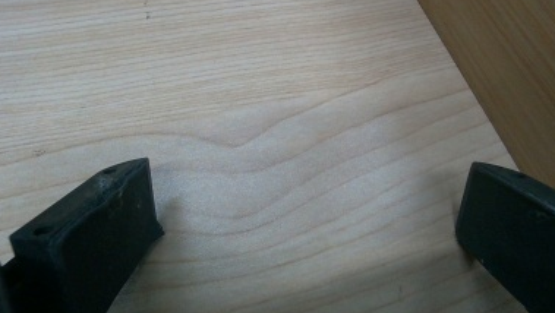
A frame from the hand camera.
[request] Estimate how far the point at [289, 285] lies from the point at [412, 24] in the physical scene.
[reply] 123mm.
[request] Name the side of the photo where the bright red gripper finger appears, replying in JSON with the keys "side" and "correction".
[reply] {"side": null, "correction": "There is no bright red gripper finger; the fingers at the left and right are both dark, nearly black."}
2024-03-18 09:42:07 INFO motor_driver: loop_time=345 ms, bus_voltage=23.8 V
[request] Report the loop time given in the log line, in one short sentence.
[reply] The loop time in the log line is 345 ms.
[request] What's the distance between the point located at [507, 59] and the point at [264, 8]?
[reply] 98mm.
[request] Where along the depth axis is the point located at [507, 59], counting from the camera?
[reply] 113mm.
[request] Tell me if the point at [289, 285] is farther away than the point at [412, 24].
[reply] No.
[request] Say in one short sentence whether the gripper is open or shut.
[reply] The gripper is open, with its fingers held apart.
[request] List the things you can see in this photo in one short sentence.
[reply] I can see two dark gripper fingers, a pale surface with wood grain, and a browner wood-look area at the upper right.
